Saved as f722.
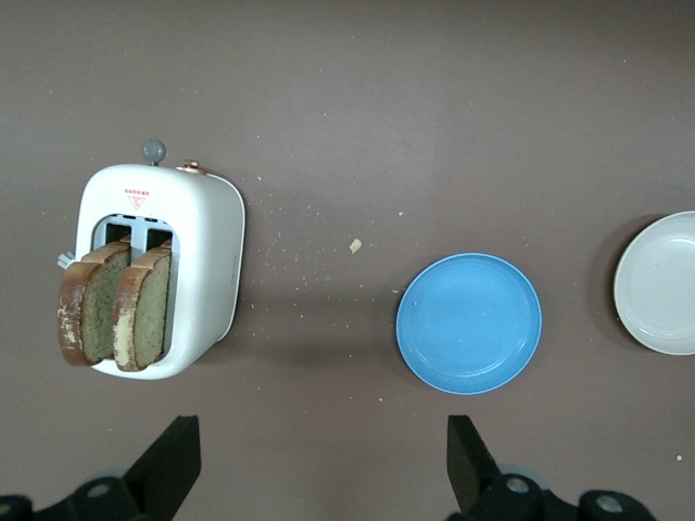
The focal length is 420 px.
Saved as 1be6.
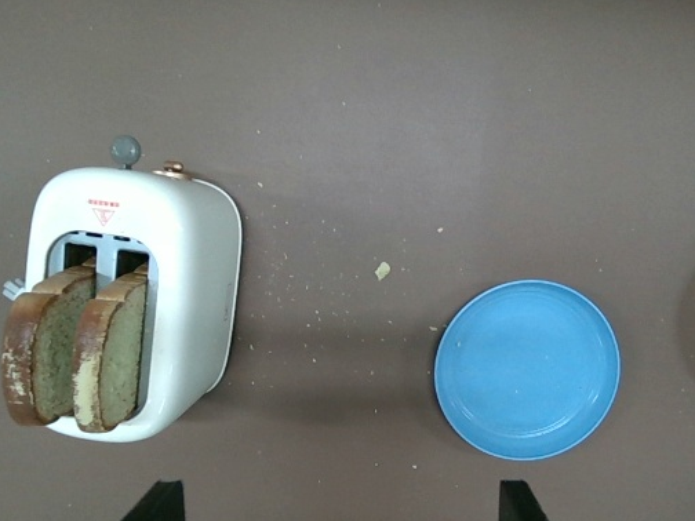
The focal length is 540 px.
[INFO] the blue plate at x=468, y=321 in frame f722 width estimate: 200 millimetres
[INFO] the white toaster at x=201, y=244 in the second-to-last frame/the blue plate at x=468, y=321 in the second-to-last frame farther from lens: the blue plate
